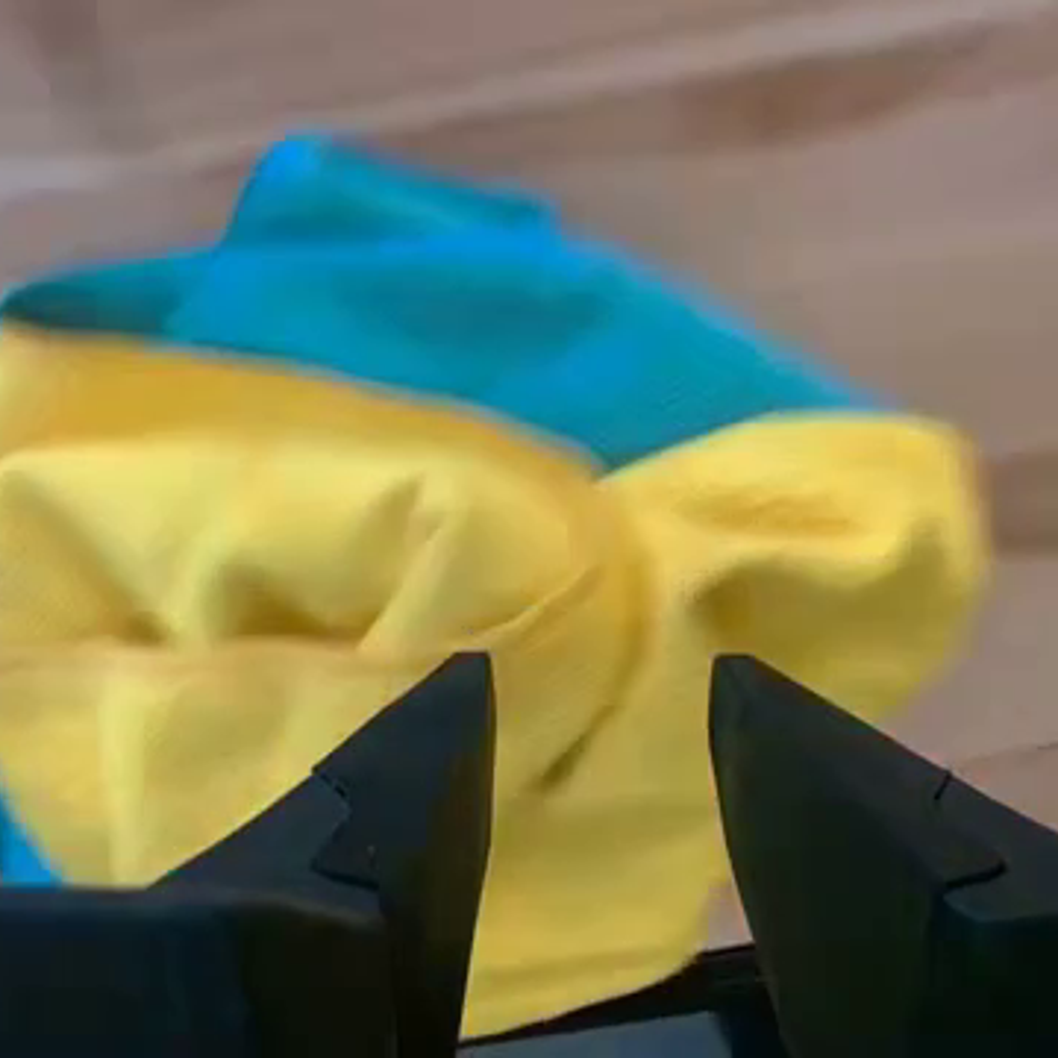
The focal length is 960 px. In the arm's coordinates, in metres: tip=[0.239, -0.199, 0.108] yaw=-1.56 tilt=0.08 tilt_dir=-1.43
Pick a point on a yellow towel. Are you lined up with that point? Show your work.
Yellow towel: pixel (236, 533)
Spot straight below the gripper: (570, 566)
Error right in the image ≈ -0.054 m
Error up in the image ≈ 0.004 m
Image right, in the arm's axes = (cos(yaw), sin(yaw)) = (cos(-1.56), sin(-1.56)) = (0.011, -1.000)
Image up, in the arm's axes = (-sin(yaw), cos(yaw)) = (1.000, 0.011)
Move = error right · image right + error up · image up = -0.054 · (0.011, -1.000) + 0.004 · (1.000, 0.011) = (0.003, 0.054) m
Target = tip + move = (0.239, -0.199) + (0.003, 0.054) = (0.242, -0.145) m
Length of the move = √(0.003² + 0.054²) = 0.054 m
Lined up (within 0.02 m)? 0.054 ≥ 0.02, so no
